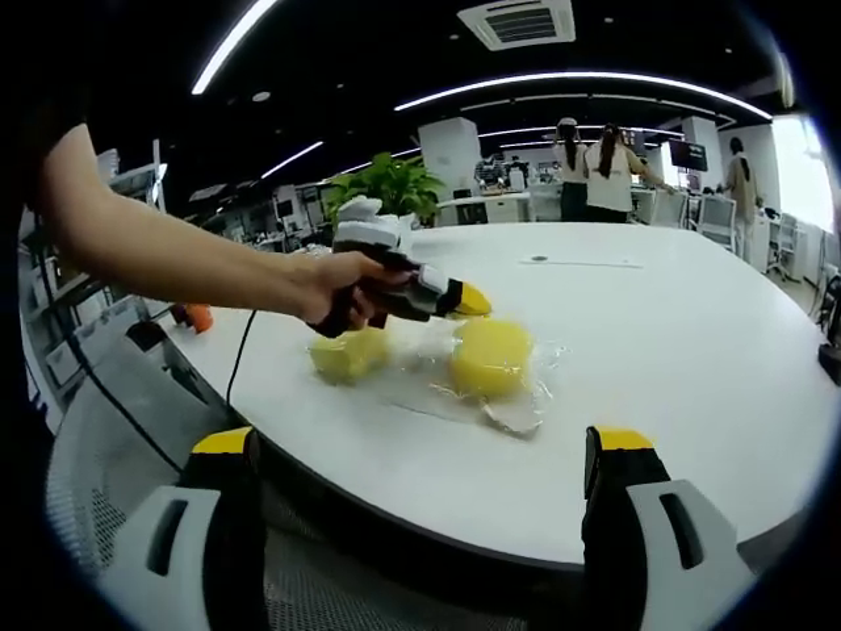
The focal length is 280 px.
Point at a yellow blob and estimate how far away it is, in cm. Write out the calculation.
Position in the image: (492, 354)
Edge pixels: (453, 354), (527, 363)
Apparent size = √((527 - 453)² + (363 - 354)²) = 75 px
Real size ≈ 7.0 cm
Distance from the camera = focal length × real size / apparent size = 280 × 7.0 / 75 = 26.1 cm
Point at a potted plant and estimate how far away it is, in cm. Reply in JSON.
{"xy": [404, 184], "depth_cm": 74.1}
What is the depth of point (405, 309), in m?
0.287
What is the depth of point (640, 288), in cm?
37.5
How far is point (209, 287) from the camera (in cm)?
17.5
